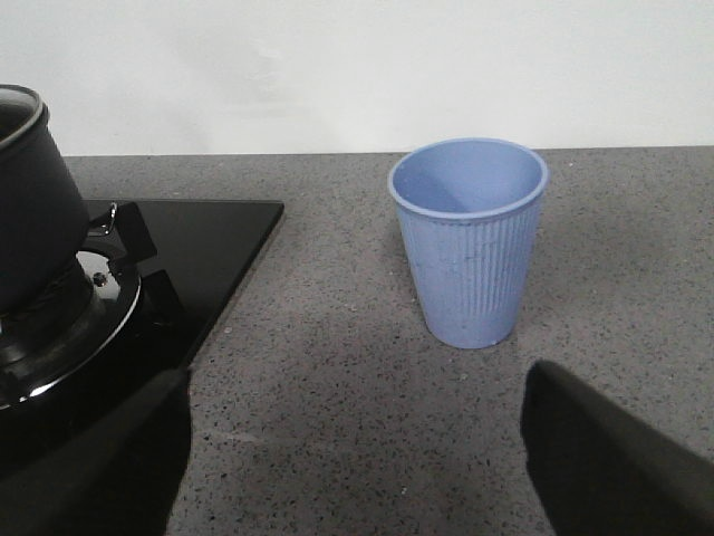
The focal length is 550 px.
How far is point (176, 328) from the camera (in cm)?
37.9
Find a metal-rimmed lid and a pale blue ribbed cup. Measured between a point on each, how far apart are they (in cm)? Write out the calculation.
Metal-rimmed lid: at (20, 103), depth ≈ 35.3 cm
Pale blue ribbed cup: at (466, 194), depth ≈ 33.5 cm
Offset in the image plane ≈ 28.7 cm
Depth offset = 35.3 - 33.5 = 1.8 cm
Distance = √(offset in the image plane² + depth offset²) = √(28.7² + 1.8²) = 28.8 cm
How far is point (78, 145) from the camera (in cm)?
61.4
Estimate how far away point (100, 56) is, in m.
0.541
